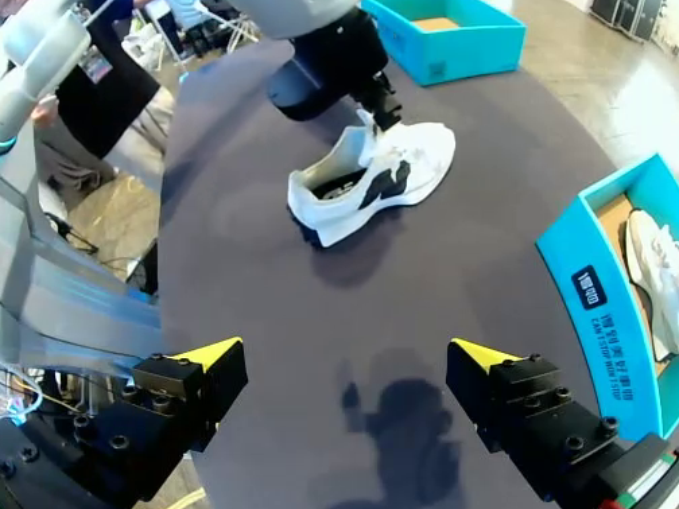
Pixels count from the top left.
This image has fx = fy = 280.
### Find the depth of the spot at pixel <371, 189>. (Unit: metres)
About 0.375 m.

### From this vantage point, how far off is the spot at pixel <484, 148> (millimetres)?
That's 445 mm.

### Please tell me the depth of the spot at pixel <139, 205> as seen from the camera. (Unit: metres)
It's about 1.697 m away.

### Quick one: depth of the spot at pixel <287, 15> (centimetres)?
13.4 cm or so.

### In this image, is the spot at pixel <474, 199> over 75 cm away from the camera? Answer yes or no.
No.

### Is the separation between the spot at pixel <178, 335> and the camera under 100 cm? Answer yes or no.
Yes.

